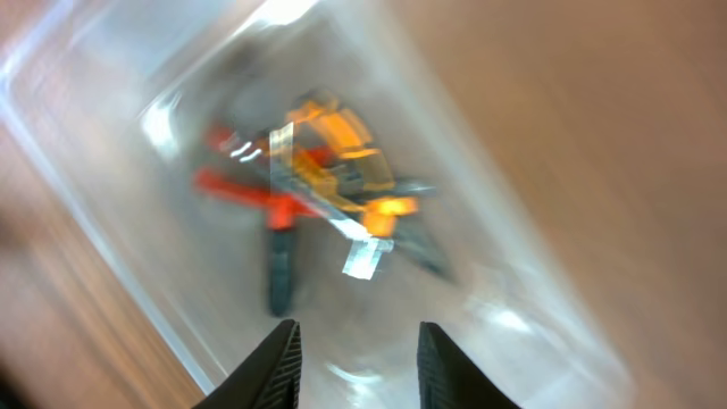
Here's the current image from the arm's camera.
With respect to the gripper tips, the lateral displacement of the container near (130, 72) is 18 cm to the left.
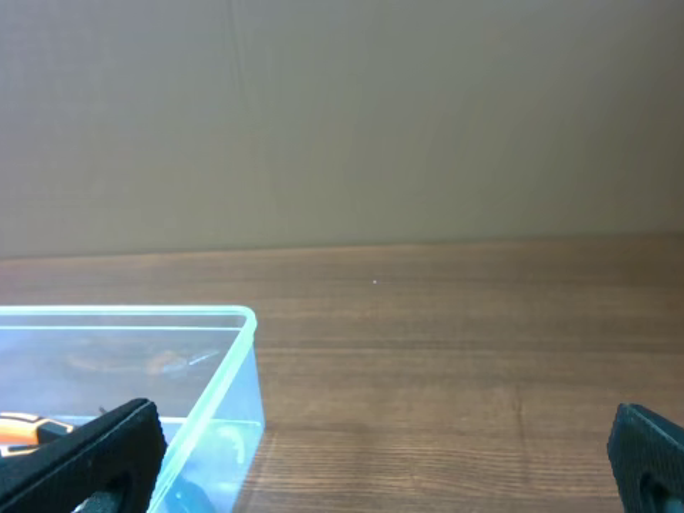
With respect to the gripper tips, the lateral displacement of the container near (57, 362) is 25 cm to the left.
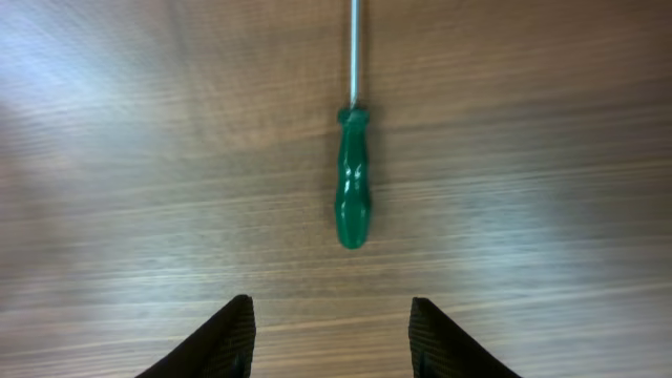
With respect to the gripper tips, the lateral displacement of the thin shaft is 1 cm to the right.
